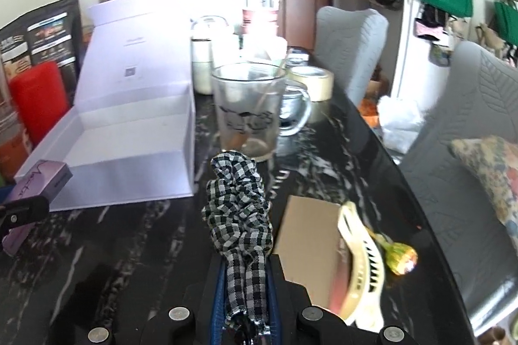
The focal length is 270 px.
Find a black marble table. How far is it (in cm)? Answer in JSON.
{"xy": [121, 264], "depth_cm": 22.0}
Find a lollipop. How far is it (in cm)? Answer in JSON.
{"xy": [401, 257], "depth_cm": 18.9}
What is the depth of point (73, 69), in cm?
41.6
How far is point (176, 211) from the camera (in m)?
0.272
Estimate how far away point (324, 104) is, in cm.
48.8
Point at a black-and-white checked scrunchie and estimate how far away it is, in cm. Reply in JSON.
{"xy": [238, 207], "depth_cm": 13.1}
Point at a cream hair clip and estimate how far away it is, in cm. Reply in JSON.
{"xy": [360, 264], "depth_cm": 18.9}
